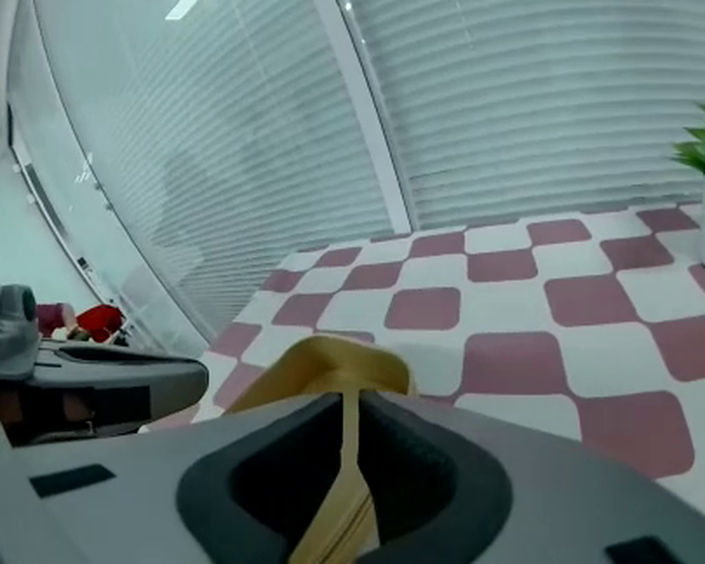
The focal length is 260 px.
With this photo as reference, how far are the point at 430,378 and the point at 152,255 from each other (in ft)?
3.704

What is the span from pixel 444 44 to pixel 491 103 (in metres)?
0.107

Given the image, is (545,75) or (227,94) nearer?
(545,75)

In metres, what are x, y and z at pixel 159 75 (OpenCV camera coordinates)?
(-0.452, -0.466, 0.421)

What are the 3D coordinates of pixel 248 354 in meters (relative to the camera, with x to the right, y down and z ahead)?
(-0.136, 0.095, 0.328)

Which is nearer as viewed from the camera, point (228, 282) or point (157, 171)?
point (157, 171)

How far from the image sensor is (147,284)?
3.549 ft

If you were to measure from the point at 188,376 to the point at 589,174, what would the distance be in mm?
527

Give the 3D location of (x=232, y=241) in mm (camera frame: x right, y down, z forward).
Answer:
(-327, -108, 674)

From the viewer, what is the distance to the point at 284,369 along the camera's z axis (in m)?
0.197

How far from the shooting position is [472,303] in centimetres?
26.5

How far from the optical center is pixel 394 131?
1.233 ft

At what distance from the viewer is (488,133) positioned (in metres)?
0.327

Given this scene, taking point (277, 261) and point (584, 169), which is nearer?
point (584, 169)

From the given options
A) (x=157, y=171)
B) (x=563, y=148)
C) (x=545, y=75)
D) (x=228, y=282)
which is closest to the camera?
(x=545, y=75)

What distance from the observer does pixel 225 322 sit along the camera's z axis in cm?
100.0

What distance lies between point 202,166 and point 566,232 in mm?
728

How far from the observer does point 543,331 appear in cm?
20.3

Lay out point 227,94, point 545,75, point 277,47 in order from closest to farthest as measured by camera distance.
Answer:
point 545,75 < point 277,47 < point 227,94

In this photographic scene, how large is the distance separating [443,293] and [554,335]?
0.127m

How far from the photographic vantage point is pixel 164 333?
1.428m

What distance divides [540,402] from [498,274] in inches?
6.38

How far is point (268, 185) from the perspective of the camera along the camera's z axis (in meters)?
0.522
